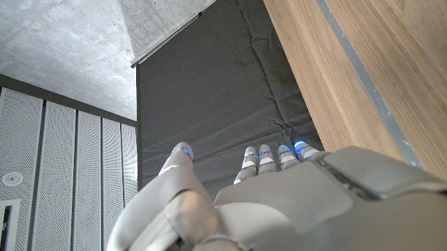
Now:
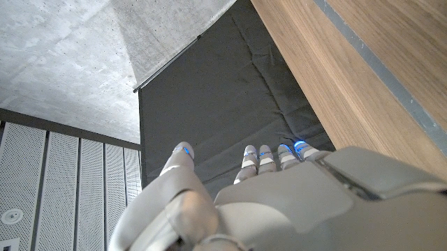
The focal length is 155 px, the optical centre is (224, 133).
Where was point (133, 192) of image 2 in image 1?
[129, 167]
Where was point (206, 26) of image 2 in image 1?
[208, 3]
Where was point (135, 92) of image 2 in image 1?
[133, 67]
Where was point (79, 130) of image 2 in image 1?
[77, 102]
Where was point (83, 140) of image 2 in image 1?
[80, 112]
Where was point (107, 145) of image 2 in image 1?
[104, 119]
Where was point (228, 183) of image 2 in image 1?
[220, 164]
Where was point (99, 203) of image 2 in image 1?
[96, 176]
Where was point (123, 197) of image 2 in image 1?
[120, 172]
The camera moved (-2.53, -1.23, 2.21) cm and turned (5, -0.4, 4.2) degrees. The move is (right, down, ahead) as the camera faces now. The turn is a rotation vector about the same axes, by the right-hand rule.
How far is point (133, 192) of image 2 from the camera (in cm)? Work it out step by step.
Match in image 1: (129, 167)
Lens distortion: small, but non-square pixels can throw off triangulation
Depth ≈ 156.8 cm
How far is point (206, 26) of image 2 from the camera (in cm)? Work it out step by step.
Match in image 1: (208, 3)
Lens distortion: small, but non-square pixels can throw off triangulation
Depth ≈ 91.4 cm
